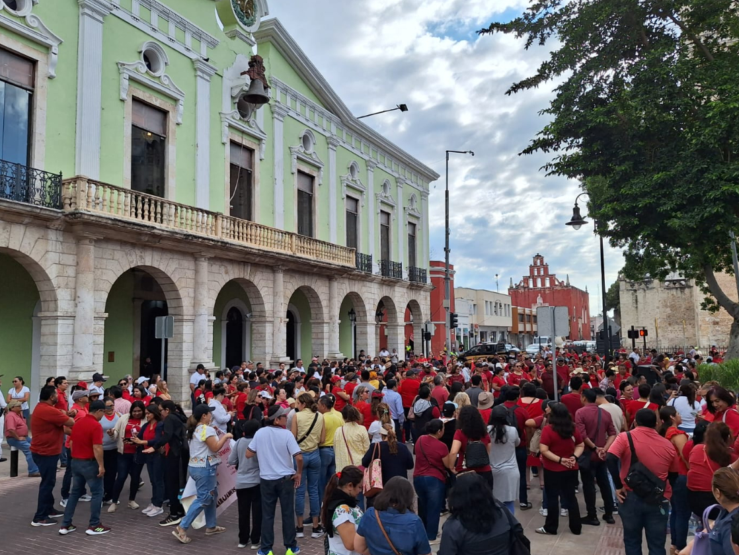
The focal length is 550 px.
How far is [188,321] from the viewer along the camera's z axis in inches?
666

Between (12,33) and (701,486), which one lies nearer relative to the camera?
(701,486)

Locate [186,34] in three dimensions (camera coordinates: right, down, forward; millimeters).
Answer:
(-6011, -7962, 18174)

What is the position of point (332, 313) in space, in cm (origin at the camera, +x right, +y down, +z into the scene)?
(-164, 159, 2398)

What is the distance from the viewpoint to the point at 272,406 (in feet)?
24.9

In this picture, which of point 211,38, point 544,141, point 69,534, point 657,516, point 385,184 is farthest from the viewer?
point 385,184

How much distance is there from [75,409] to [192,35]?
551 inches

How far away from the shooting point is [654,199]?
1338 cm

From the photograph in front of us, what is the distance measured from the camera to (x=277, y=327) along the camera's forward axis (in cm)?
2059

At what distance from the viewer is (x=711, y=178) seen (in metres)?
12.4

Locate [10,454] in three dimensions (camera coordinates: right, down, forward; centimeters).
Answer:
(-679, 334, 1026)

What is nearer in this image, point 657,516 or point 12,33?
point 657,516

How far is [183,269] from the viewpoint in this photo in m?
16.9

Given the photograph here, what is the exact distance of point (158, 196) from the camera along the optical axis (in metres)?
17.0

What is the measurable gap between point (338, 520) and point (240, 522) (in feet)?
10.1

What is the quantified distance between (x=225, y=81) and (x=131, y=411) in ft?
48.8

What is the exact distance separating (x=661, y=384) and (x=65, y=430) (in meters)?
8.83

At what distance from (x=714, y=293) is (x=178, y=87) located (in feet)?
65.0

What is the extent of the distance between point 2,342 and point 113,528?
941cm

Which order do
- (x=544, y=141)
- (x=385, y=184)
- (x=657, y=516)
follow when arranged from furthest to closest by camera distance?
(x=385, y=184), (x=544, y=141), (x=657, y=516)

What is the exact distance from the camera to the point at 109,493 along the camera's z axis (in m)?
8.17

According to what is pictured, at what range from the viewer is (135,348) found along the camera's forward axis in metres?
17.4

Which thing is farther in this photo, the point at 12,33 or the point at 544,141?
the point at 544,141
